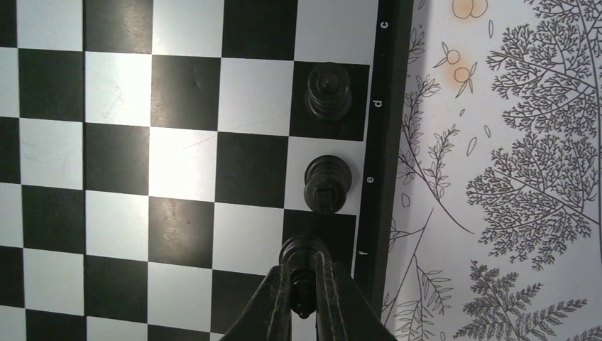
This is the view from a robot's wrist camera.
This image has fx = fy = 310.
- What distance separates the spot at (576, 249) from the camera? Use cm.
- Approx. 14.0 cm.
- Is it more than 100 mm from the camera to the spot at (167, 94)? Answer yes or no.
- Yes.
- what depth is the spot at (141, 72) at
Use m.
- Approx. 0.134 m.
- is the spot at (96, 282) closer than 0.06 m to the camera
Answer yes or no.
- No.
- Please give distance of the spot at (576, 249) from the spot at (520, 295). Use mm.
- Approx. 33 mm.
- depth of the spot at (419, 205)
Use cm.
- Approx. 14.5 cm.
